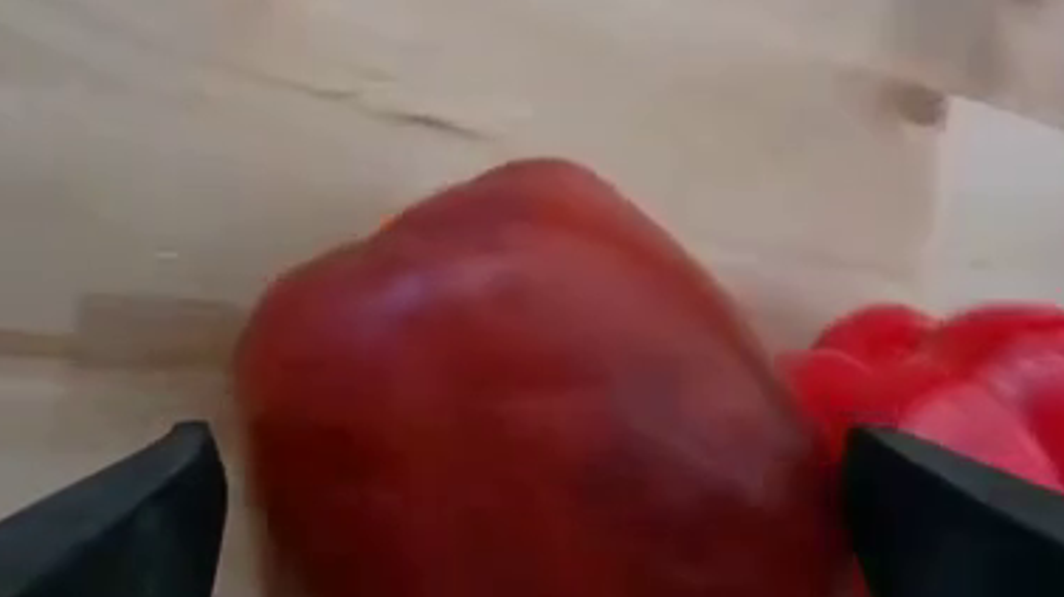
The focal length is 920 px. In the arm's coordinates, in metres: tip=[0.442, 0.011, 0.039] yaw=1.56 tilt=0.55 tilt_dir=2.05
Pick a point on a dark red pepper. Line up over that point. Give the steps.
Dark red pepper: pixel (530, 488)
Where the gripper would land: (539, 462)
Offset right in the image ≈ -0.013 m
Offset up in the image ≈ 0.004 m
Image right, in the arm's axes = (cos(yaw), sin(yaw)) = (cos(1.56), sin(1.56)) = (0.011, 1.000)
Image up, in the arm's axes = (-sin(yaw), cos(yaw)) = (-1.000, 0.011)
Move = offset right × image right + offset up × image up = -0.013 × (0.011, 1.000) + 0.004 × (-1.000, 0.011) = (-0.004, -0.013) m
Target = tip + move = (0.442, 0.011) + (-0.004, -0.013) = (0.438, -0.002) m
Length of the move = √((-0.004)² + (-0.013)²) = 0.014 m
Lined up already (within 0.02 m)? 0.014 < 0.02, so yes
